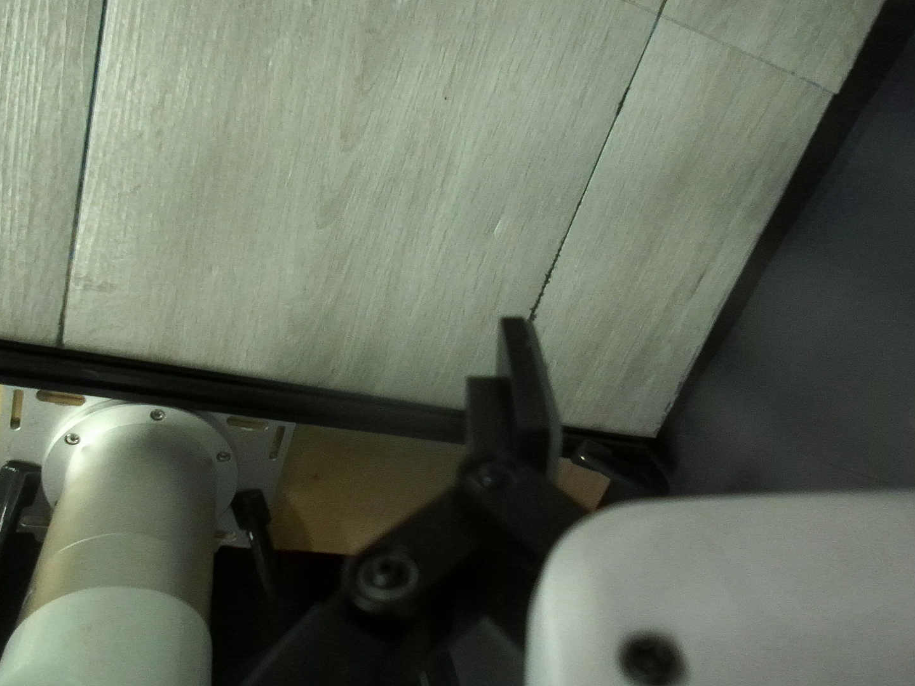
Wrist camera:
<question>How long is the wooden board at (720, 115), measured along its longest visible side? Tell me briefly.</question>
<answer>Best guess, 29.5 centimetres.</answer>
<question>Give me the depth of the wooden board at (720, 115). Tell me briefly.</question>
<answer>Close to 46.3 centimetres.</answer>
